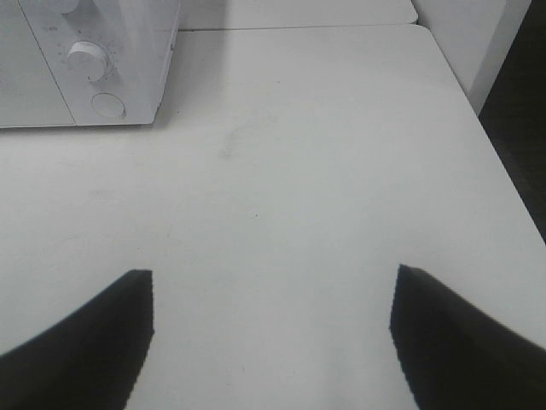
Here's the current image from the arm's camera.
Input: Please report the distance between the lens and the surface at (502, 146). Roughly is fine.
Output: About 156 cm.
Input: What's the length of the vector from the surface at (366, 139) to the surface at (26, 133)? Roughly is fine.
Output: About 42 cm.
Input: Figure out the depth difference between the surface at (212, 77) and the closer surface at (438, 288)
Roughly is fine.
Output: About 51 cm.
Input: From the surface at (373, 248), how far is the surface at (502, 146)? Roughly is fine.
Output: About 138 cm.
